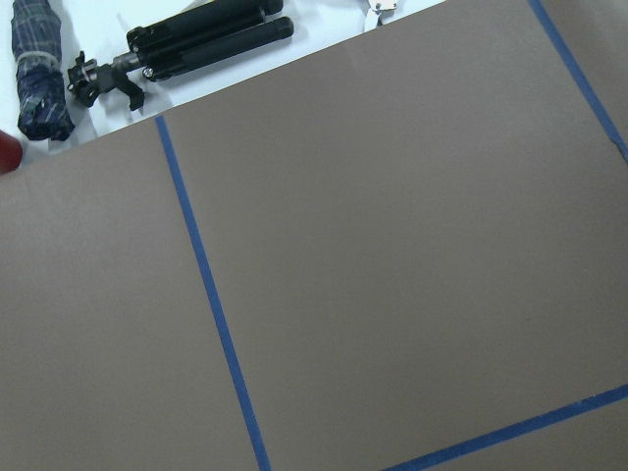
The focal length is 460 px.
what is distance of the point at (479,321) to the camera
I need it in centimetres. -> 40.5 cm.
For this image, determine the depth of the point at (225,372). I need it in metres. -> 0.422 m.
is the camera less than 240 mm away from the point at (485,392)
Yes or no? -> No.
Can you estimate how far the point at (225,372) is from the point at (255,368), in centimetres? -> 2.9 cm.
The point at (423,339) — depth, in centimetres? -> 40.8 cm.
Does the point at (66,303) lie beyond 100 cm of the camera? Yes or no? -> No.
